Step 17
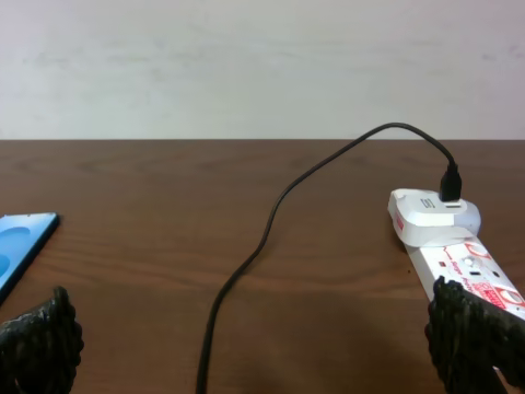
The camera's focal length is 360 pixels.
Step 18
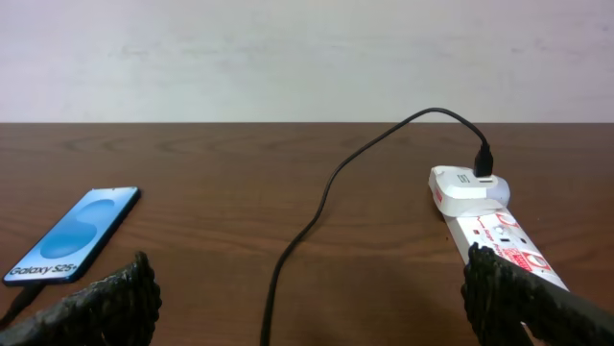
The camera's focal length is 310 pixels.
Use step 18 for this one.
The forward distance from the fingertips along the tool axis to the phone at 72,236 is 0.215 meters.
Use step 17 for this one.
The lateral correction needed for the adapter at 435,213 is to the right.
